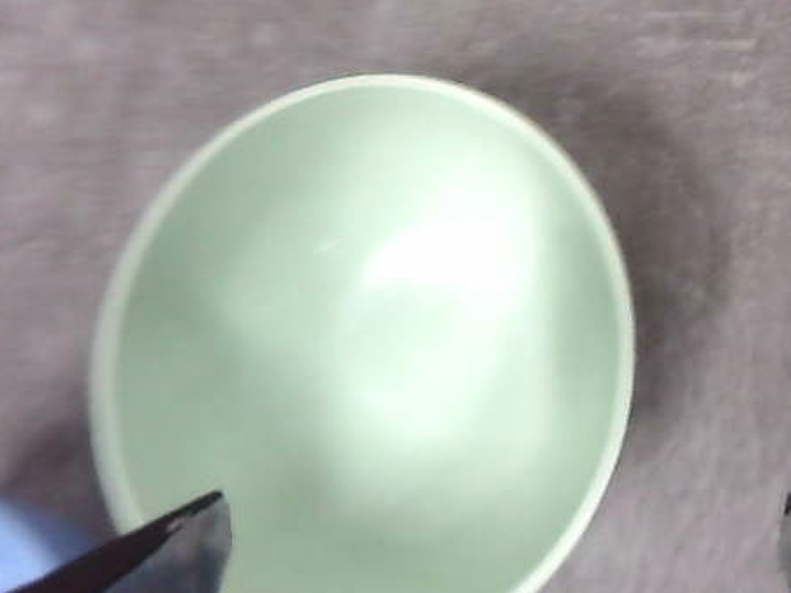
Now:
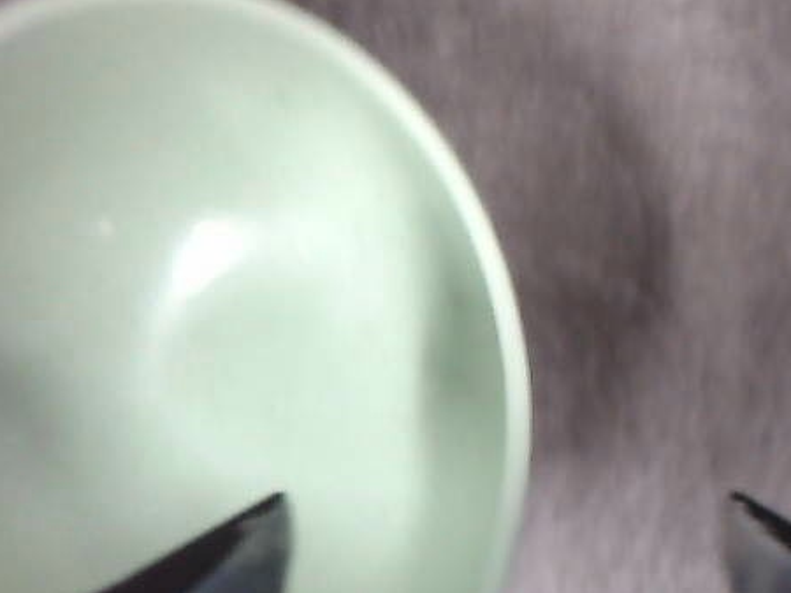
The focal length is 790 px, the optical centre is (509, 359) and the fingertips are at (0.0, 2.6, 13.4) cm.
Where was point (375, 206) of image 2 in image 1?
[523, 231]
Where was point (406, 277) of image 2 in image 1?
[542, 282]
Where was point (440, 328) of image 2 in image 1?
[569, 318]
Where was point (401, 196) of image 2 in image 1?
[547, 224]
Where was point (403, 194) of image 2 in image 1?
[548, 223]
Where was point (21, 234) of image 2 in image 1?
[260, 245]
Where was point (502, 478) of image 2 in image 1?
[607, 431]
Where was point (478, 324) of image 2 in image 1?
[600, 316]
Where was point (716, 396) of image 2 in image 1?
[762, 372]
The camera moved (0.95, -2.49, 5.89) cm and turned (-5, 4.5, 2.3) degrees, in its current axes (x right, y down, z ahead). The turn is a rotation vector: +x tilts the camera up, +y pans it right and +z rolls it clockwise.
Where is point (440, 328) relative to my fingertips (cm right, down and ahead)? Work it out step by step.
Match in image 1: (569, 318)
Lens distortion: small
Corrected for the turn = (569, 318) rotated by (5, -4.5, -2.3) degrees = (504, 247)
Shift in y = 247 - 328 = -81 px
Pixels from centre = 247 - 359 = -112 px
Depth = (focal length × move down - pixels from centre × move ahead) / shift = (790 × (-2.49) - (-112) × 5.89) / (-81) = (-1967.1 - (-659.68)) / (-81) = -1307.42 / (-81) = 16.1 cm
Right of the camera = (x - centre x) × depth / focal length = (440 - 509) × 16.1 / 790 = -1.4 cm
Down from the camera = (y - centre y) × depth / focal length = (328 - 359) × 16.1 / 790 = -0.6 cm
From the fingertips = (right, down, depth) - fingertips = (-1.4, -0.6, 16.1) - (0.0, 2.6, 13.4) = (-1.4, -3.2, 2.7) cm
Between the fingers? no
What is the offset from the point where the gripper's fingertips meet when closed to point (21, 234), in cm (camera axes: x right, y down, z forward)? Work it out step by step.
Match in image 1: (260, 245)
Lens distortion: small
Corrected for the turn = (260, 245) rotated by (5, -4.5, -2.3) degrees = (179, 181)
Shift in x = 179 - 21 = 158 px
Pixels from centre = 179 - 509 = -330 px
Depth = (focal length × move right - pixels from centre × move ahead) / shift = (790 × 0.95 - (-330) × 5.89) / 158 = (750.5 - (-1943.7)) / 158 = 2694.2 / 158 = 17.1 cm
Right of the camera = (x - centre x) × depth / focal length = (21 - 509) × 17.1 / 790 = -10.6 cm
Down from the camera = (y - centre y) × depth / focal length = (234 - 359) × 17.1 / 790 = -2.7 cm
From the fingertips = (right, down, depth) - fingertips = (-10.6, -2.7, 17.1) - (0.0, 2.6, 13.4) = (-10.6, -5.3, 3.7) cm
Between the fingers? no
